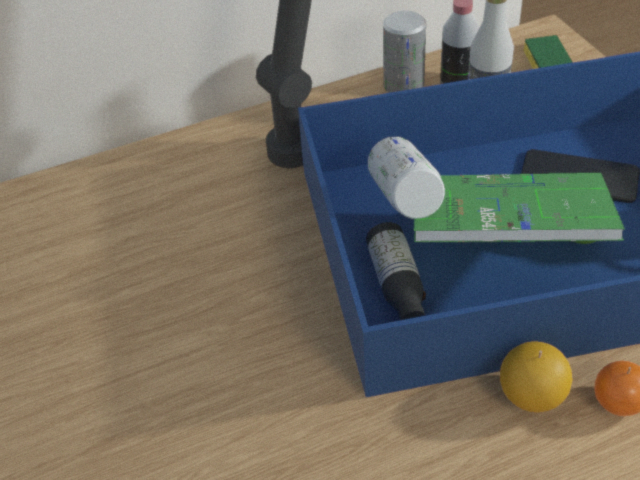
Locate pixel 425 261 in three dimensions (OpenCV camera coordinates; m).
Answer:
(0.138, 0.028, 1.140)

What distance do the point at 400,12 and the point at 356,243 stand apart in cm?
40.3

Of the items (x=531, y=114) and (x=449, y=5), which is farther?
(x=449, y=5)

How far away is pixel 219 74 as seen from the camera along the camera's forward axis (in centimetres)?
147.9

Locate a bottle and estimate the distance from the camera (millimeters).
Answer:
(457, 42), 1321 millimeters

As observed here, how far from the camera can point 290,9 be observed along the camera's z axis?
44.66 inches

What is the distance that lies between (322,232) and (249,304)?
14.1 centimetres

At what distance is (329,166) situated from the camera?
1.27 metres

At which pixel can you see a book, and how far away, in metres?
(522, 209), 1.049 metres

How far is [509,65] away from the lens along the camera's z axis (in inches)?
48.79

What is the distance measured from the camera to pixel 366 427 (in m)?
0.98

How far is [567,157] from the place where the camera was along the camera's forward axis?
125.4 cm

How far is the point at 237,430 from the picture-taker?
0.98 metres

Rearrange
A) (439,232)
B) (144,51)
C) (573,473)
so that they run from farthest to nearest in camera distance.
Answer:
(144,51) > (439,232) > (573,473)

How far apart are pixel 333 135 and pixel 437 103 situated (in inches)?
6.01

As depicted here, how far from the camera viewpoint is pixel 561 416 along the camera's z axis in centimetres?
97.1

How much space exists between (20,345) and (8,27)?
1.604 feet

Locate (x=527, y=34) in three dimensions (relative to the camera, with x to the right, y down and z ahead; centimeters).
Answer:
(35.6, -35.3, 149.9)
